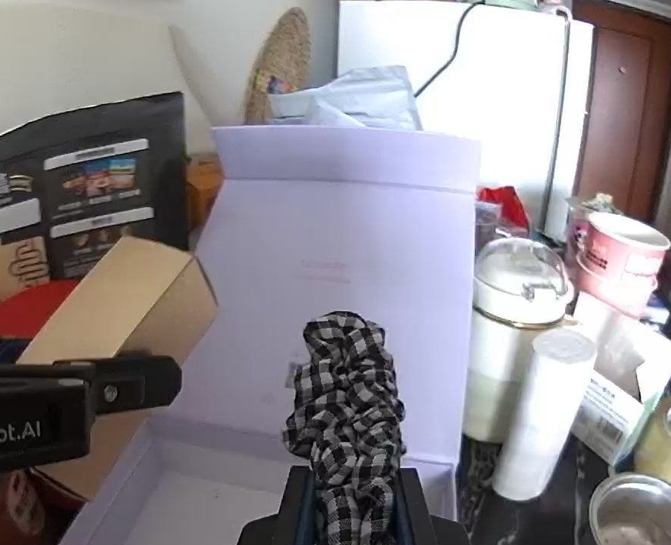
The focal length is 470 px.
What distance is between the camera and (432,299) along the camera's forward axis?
1.089ft

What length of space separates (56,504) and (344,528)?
31.1 cm

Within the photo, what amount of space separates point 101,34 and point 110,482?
488 mm

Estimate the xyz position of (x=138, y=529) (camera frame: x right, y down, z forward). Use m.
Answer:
(-0.143, 0.175, 0.274)

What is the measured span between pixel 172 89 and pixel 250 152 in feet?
0.898

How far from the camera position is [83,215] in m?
0.330

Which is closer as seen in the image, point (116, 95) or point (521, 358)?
point (521, 358)

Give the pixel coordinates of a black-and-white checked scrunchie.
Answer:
(349, 447)

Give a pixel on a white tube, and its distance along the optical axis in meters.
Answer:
(540, 424), 0.283 meters

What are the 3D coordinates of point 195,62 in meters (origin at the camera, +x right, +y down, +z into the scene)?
(-0.210, -0.327, 0.645)

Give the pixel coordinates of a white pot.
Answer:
(517, 356)

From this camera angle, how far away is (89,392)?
0.101 m

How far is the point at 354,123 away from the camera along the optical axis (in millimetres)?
504

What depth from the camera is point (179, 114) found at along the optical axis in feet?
1.099

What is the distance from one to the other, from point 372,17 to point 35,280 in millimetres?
810

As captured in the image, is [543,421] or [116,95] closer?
[543,421]

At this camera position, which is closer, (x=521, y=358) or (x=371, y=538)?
(x=371, y=538)

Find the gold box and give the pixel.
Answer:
(120,310)

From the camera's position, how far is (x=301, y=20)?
599 millimetres

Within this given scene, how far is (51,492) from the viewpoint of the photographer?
0.271 m

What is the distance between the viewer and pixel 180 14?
58.7 centimetres

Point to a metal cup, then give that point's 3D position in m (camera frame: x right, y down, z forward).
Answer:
(646,524), at (0.231, 0.174, 0.252)
